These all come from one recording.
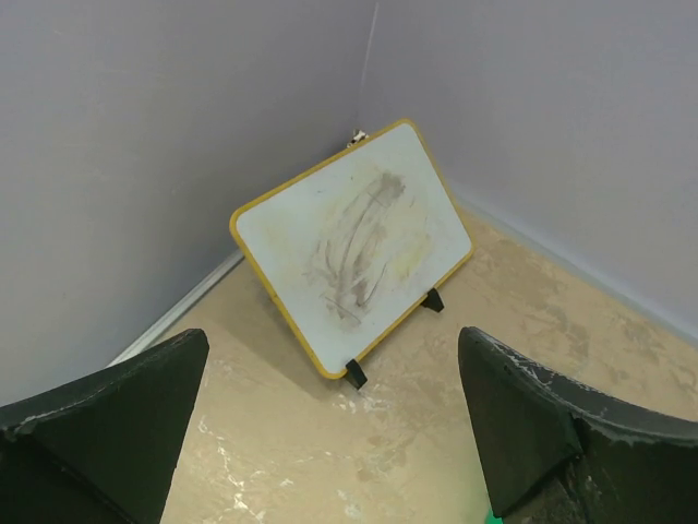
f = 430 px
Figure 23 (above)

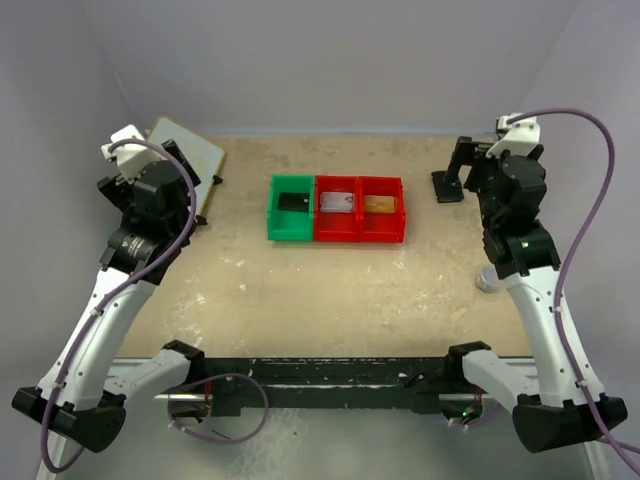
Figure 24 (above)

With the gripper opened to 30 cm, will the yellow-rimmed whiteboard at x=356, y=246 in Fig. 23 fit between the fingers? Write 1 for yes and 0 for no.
1
